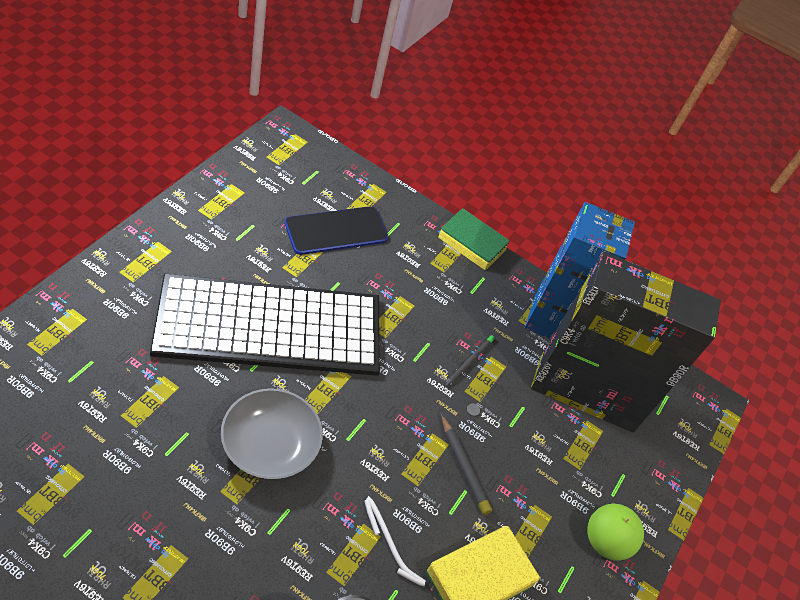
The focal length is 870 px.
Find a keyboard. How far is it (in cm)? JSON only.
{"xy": [267, 325], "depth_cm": 117.3}
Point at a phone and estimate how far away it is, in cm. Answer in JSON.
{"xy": [335, 230], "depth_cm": 131.1}
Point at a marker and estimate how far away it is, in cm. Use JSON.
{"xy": [466, 468], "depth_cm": 110.8}
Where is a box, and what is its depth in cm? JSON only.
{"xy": [625, 342], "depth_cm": 108.1}
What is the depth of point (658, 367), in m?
1.093
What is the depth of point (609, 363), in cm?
112.0
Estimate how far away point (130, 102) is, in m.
2.519
